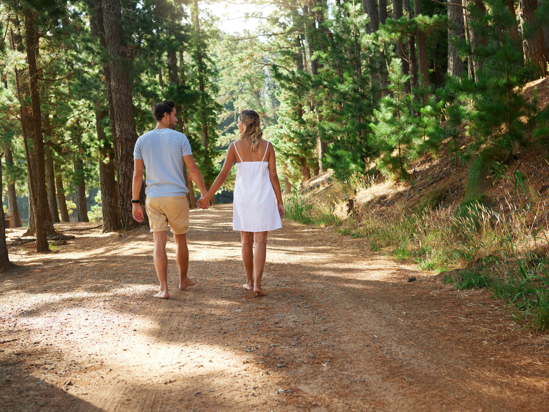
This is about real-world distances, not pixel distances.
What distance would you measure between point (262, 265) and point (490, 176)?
15.3ft

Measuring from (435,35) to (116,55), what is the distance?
10.3m

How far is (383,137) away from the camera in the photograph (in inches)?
387

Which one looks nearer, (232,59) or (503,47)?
(503,47)

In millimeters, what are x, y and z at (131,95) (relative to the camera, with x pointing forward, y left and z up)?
(12368, 4271, 3288)

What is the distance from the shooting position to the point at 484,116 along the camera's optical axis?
658 cm

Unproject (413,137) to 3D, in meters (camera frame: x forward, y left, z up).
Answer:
(9.39, -3.07, 1.52)

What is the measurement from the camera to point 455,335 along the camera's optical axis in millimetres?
3545

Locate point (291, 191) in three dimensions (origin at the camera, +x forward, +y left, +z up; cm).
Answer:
(1683, -67, 57)

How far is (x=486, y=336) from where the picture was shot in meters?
3.47

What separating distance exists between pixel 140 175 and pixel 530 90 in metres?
8.28

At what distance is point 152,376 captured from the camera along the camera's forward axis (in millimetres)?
2897

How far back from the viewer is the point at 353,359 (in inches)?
122

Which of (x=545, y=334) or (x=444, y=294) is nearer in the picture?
(x=545, y=334)

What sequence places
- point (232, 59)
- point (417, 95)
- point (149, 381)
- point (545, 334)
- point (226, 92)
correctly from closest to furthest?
point (149, 381)
point (545, 334)
point (417, 95)
point (232, 59)
point (226, 92)

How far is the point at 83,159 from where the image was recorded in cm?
2408

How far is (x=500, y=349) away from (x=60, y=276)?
644 centimetres

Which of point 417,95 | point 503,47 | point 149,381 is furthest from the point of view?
point 417,95

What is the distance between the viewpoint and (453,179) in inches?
337

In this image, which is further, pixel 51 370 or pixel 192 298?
pixel 192 298

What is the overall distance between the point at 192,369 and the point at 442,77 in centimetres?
1903

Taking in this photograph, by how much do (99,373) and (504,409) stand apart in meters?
2.58

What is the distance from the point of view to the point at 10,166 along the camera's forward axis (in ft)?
72.3
